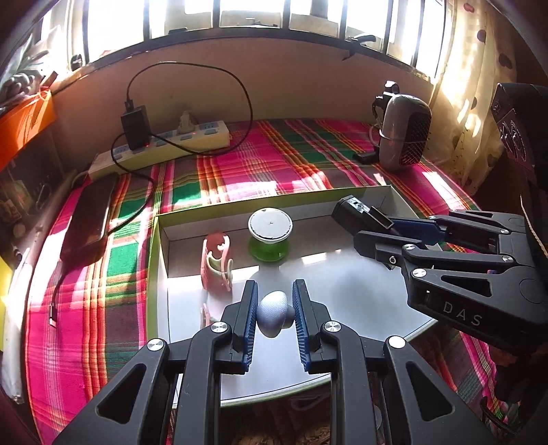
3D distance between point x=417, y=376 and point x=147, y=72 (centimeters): 50.3
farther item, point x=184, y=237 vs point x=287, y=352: point x=184, y=237
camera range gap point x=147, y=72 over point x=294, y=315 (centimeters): 15.7
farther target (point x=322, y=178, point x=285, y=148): point x=285, y=148
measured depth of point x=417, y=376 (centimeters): 4.6
